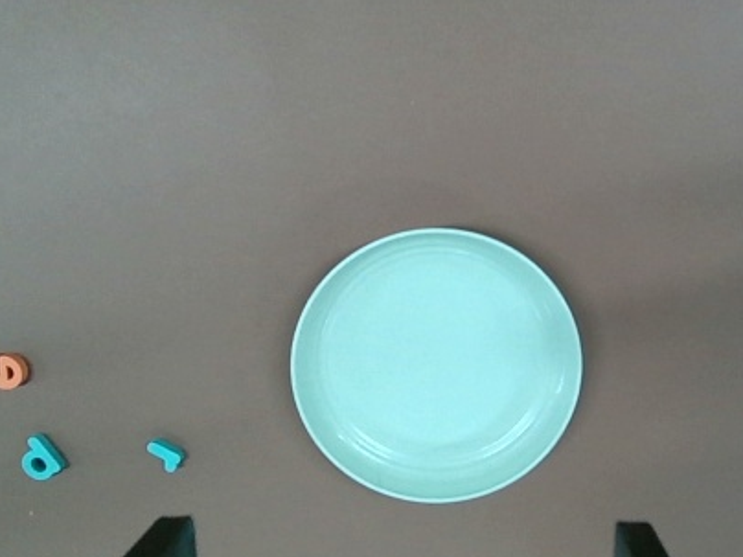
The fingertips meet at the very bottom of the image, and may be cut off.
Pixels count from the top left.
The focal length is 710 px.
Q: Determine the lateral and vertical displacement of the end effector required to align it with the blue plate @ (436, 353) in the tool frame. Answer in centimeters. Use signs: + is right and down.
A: (-0.2, 3.3)
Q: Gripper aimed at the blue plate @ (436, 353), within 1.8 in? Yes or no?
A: yes
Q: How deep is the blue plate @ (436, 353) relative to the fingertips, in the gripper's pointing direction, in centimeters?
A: 33.9
